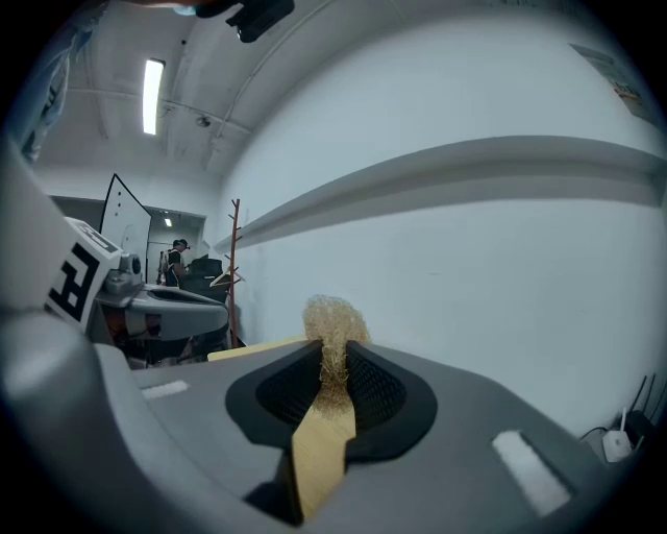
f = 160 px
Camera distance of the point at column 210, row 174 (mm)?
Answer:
2648
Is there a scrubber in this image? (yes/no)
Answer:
yes
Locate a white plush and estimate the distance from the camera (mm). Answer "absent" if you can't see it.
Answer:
absent
